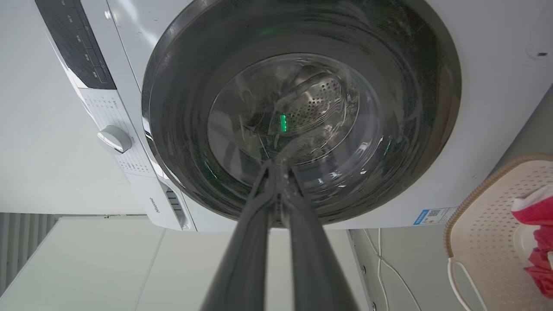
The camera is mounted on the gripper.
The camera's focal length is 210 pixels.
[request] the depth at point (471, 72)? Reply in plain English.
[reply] That's 32.5 centimetres.
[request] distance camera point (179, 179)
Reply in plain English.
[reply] I'd say 39.1 centimetres.
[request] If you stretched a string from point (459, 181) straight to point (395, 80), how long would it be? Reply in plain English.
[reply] roughly 35.4 centimetres
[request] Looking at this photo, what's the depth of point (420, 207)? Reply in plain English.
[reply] Roughly 51.3 centimetres from the viewpoint.
